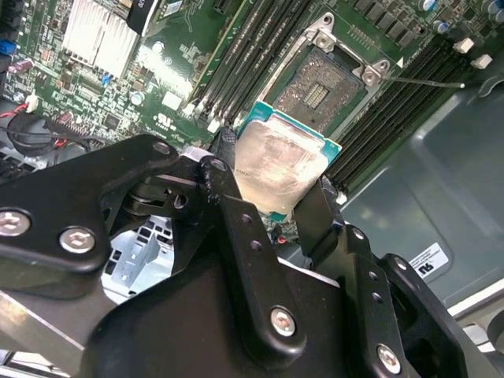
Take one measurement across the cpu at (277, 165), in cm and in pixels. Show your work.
True span ≈ 4.1 cm
Edge pixels: (236, 142), (312, 186)
Span in the image = √((312 - 236)² + (186 - 142)²) = 88 px
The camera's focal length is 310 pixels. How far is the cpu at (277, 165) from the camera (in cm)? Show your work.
Distance from the camera = focal length × true span / span in the image = 310 × 4.1 / 88 = 14.4 cm
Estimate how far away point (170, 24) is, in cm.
22.3
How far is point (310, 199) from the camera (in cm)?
14.6
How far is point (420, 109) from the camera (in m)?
0.25
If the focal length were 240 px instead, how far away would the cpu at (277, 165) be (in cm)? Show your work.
Distance from the camera = focal length × true span / span in the image = 240 × 4.1 / 88 = 11.2 cm
